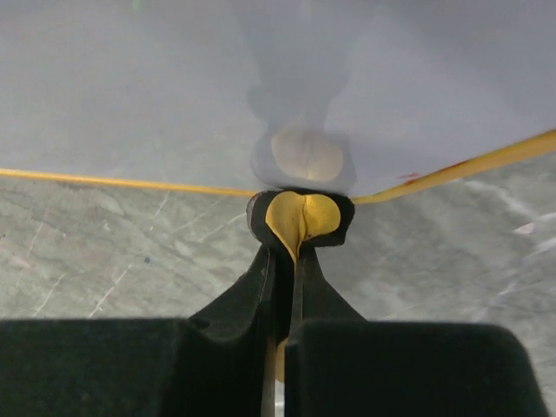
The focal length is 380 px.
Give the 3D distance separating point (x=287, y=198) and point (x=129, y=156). 7.4 cm
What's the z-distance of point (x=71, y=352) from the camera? 3.3 cm
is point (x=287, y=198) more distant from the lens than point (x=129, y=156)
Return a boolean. false
